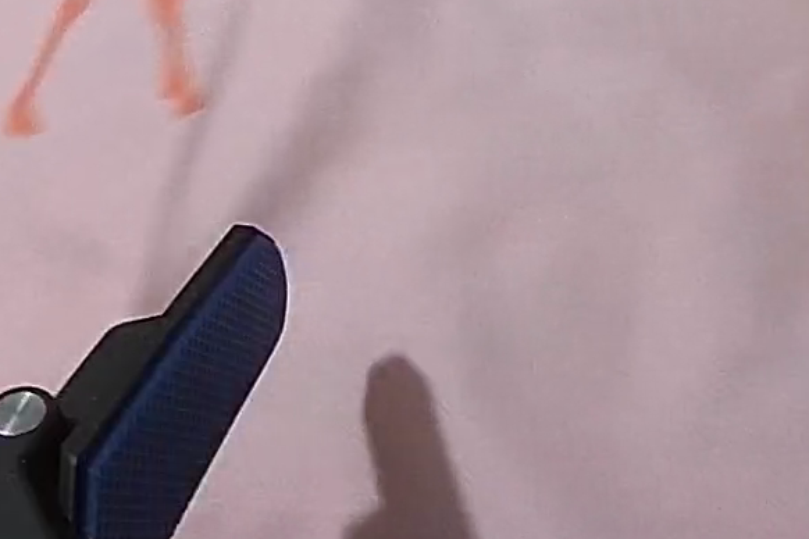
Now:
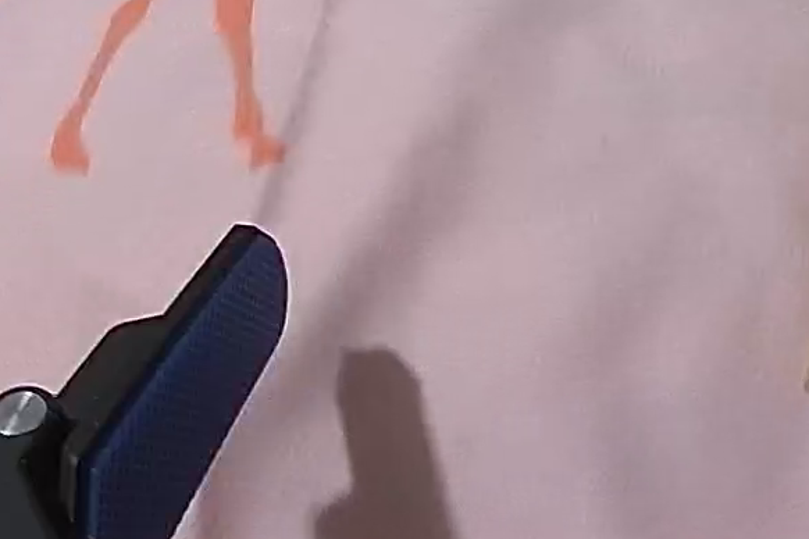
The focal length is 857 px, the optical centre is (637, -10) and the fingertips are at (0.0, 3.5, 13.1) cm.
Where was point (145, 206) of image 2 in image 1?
[90, 158]
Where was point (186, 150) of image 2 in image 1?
[124, 109]
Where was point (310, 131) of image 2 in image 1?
[228, 85]
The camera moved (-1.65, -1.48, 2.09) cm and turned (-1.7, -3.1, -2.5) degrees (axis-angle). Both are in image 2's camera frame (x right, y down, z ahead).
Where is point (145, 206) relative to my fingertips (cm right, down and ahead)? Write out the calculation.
Same point in image 1: (90, 158)
Lens distortion: significant, but it mostly cancels in the depth
Corrected for the turn = (90, 158) rotated by (1.7, 3.1, 2.5) degrees = (150, 105)
Disparity in y = 105 - 206 = -101 px
Pixels from centre = 105 - (-10) = 115 px
Depth = (focal length * move down - pixels from centre * move ahead) / disparity = (857 * (-1.48) - 115 * 2.09) / (-101) = (-1268.36 - 240.35) / (-101) = -1508.71 / (-101) = 14.9 cm
Right of the camera ≈ -9.9 cm
Down from the camera ≈ 4.4 cm
Offset = (right, down, depth) - fingertips = (-9.9, 4.4, 14.9) - (0.0, 3.5, 13.1) = (-9.9, 0.9, 1.8) cm
Is that point where the fingertips would close? no
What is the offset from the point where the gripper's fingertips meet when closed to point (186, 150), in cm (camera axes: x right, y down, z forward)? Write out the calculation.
Same point in image 1: (124, 109)
Lens distortion: significant, but it mostly cancels in the depth
Corrected for the turn = (124, 109) rotated by (1.7, 3.1, 2.5) degrees = (183, 59)
Disparity in y = 59 - 150 = -91 px
Pixels from centre = 59 - (-10) = 69 px
Depth = (focal length * move down - pixels from centre * move ahead) / disparity = (857 * (-1.48) - 69 * 2.09) / (-91) = (-1268.36 - 144.21) / (-91) = -1412.57 / (-91) = 15.5 cm
Right of the camera ≈ -9.2 cm
Down from the camera ≈ 3.3 cm
Offset = (right, down, depth) - fingertips = (-9.2, 3.3, 15.5) - (0.0, 3.5, 13.1) = (-9.2, -0.2, 2.4) cm
Is that point where the fingertips would close? no
